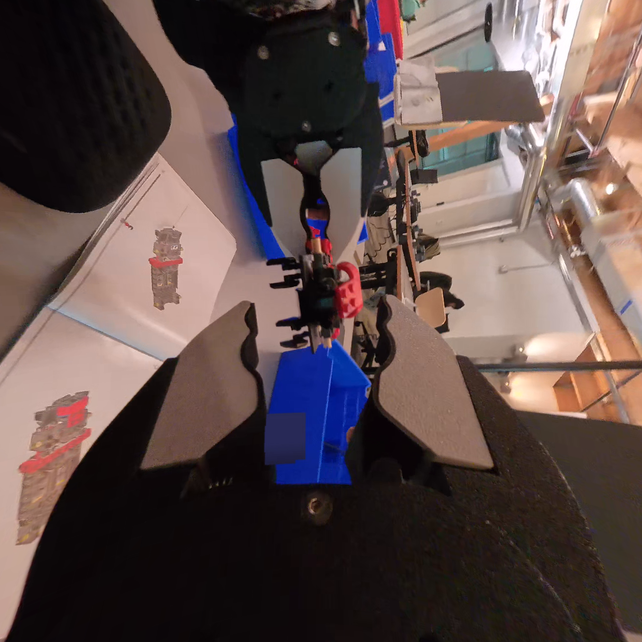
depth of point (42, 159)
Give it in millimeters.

About 182 mm

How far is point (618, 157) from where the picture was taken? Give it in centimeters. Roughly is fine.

About 325 cm

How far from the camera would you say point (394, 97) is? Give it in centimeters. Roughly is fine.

About 98 cm

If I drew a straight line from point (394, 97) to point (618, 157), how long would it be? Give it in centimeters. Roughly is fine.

About 420 cm

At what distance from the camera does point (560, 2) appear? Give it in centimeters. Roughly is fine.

About 343 cm

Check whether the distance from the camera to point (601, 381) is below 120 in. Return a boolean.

False

